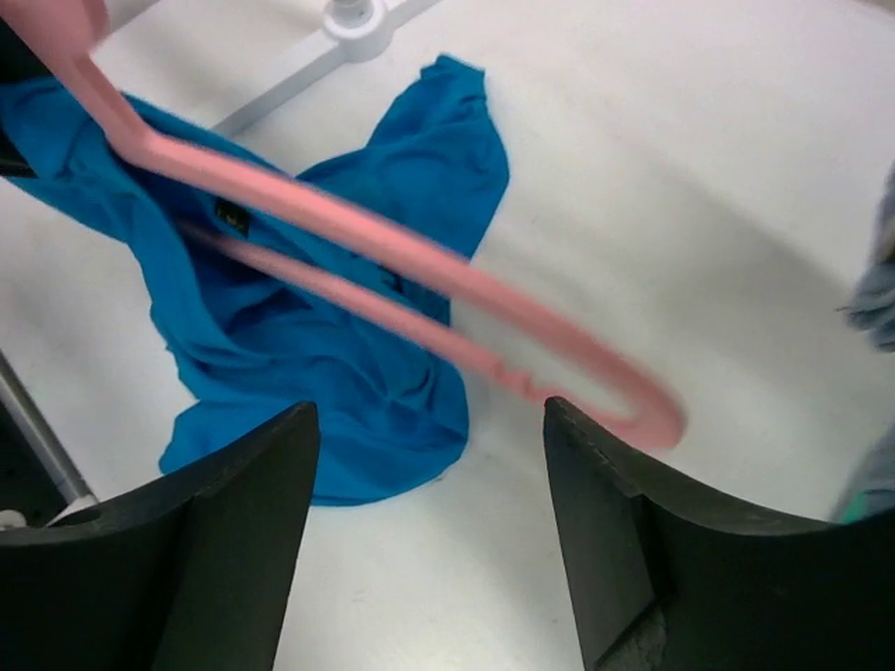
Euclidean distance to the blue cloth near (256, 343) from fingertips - 0.224 metres.
